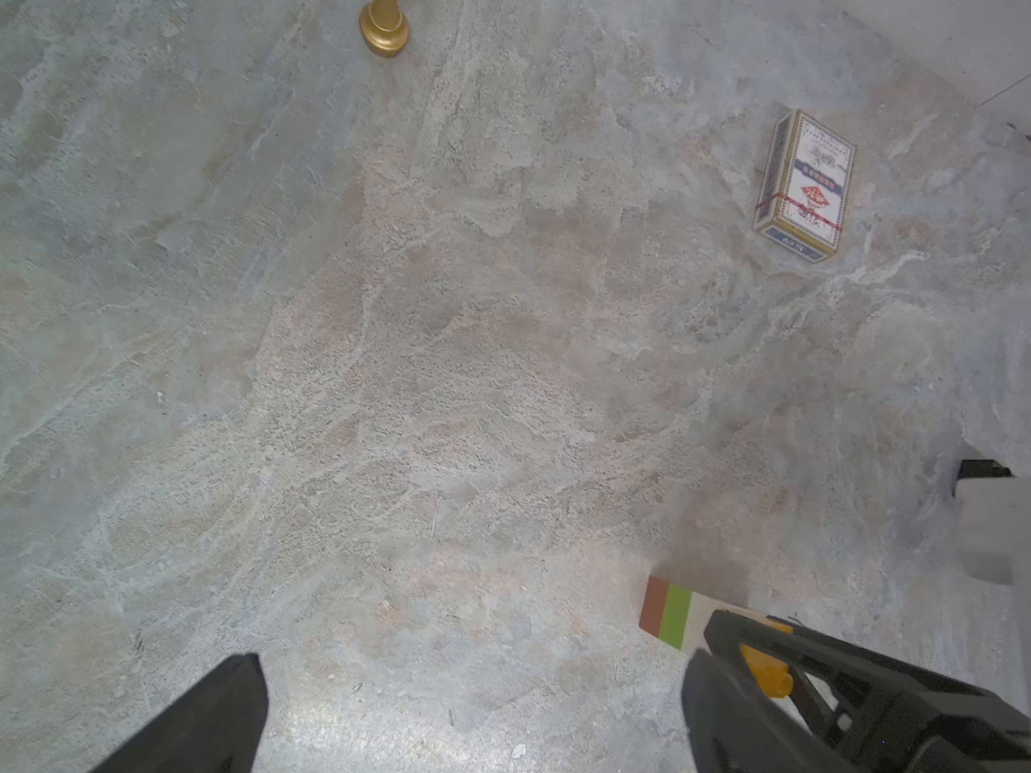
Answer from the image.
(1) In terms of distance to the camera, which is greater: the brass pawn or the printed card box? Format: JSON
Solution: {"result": "printed card box"}
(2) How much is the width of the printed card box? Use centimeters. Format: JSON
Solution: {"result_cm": 6.4}
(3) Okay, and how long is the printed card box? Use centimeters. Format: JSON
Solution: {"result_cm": 9.1}
